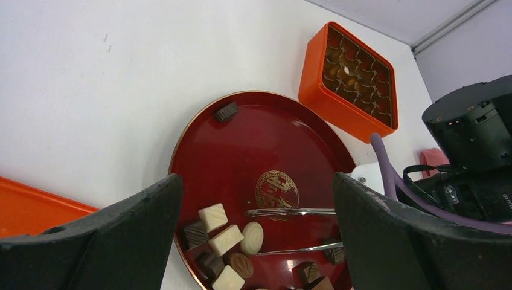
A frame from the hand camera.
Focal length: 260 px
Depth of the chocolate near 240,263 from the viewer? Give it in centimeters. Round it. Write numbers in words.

twenty-eight centimetres

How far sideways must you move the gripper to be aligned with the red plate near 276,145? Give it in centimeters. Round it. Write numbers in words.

three centimetres to the right

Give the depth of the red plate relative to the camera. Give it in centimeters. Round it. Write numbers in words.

thirty-nine centimetres

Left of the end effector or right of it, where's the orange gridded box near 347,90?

right

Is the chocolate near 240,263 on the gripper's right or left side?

left

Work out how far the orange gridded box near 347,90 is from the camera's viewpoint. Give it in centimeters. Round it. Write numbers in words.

forty-seven centimetres

